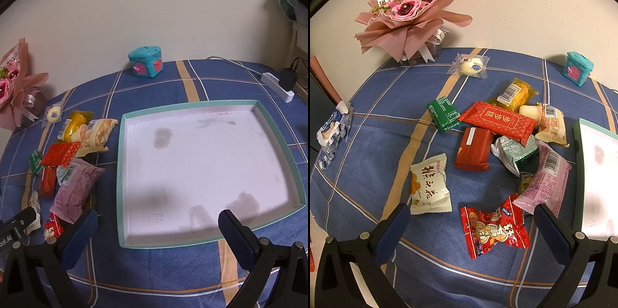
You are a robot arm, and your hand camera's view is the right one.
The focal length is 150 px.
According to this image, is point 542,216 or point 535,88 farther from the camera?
point 535,88

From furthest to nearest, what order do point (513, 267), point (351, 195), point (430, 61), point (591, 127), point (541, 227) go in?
point (430, 61)
point (351, 195)
point (591, 127)
point (513, 267)
point (541, 227)

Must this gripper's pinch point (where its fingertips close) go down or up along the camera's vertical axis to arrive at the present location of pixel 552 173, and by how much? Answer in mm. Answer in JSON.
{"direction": "up", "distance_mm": 20}

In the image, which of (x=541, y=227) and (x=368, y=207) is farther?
(x=368, y=207)

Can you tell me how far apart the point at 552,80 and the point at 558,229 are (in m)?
0.392

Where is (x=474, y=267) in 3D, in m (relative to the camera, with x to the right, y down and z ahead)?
(0.012, 0.157, 0.159)

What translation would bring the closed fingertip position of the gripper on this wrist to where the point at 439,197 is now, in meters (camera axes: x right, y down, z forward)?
(-0.042, 0.019, 0.072)

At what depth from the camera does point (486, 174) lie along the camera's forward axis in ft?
0.723

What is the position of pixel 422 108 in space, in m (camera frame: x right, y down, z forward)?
(-0.092, -0.101, 0.302)

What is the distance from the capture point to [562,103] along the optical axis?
268 mm

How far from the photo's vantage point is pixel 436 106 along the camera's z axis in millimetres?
265

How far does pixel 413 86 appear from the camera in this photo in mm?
352

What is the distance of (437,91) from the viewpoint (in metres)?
0.322

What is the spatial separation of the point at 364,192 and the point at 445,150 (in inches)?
7.22

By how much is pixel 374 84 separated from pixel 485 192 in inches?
20.37

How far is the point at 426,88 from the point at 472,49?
10.10 inches

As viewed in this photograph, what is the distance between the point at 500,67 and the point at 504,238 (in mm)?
400

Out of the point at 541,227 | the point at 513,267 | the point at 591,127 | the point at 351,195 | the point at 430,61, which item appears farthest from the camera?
the point at 430,61

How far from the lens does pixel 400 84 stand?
1.208 feet

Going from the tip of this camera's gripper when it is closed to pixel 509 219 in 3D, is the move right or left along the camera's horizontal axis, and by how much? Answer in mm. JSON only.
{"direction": "right", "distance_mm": 45}

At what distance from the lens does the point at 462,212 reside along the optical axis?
0.189m

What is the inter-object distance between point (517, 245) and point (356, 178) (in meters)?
0.319

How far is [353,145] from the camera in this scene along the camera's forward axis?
11.55 inches

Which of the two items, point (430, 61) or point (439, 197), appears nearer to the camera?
point (439, 197)

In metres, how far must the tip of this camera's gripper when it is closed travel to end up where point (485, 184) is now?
0.089

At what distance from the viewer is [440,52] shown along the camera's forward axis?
0.438 metres

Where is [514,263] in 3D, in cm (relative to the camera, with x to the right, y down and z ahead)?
(7.0, 15.3, 15.3)
